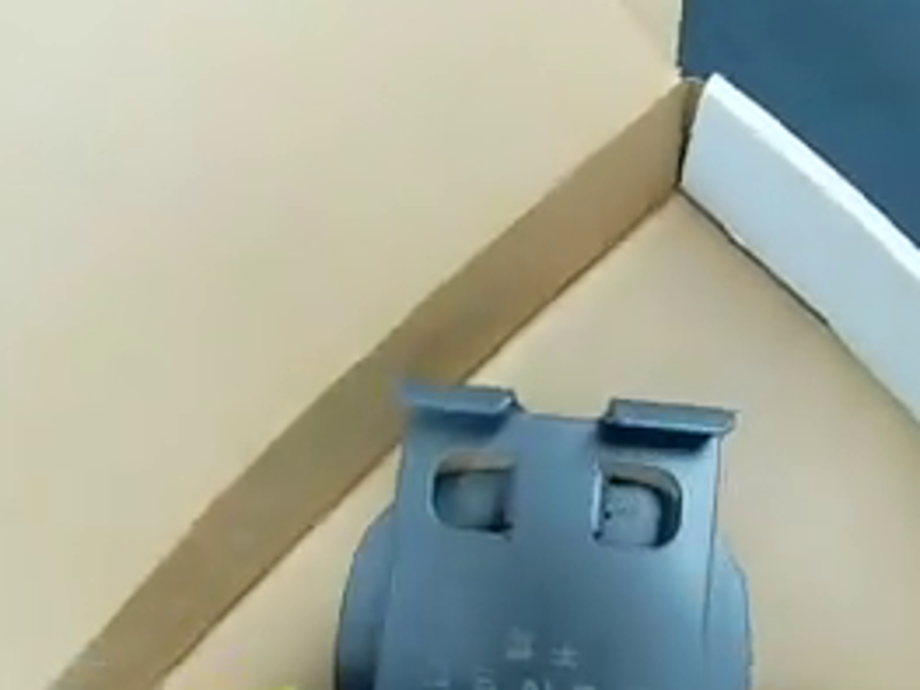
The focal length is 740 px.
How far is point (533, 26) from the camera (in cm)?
10.9
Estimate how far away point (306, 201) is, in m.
0.106
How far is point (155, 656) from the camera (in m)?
0.135
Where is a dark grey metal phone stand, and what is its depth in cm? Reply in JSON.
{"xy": [543, 618], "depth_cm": 12.0}
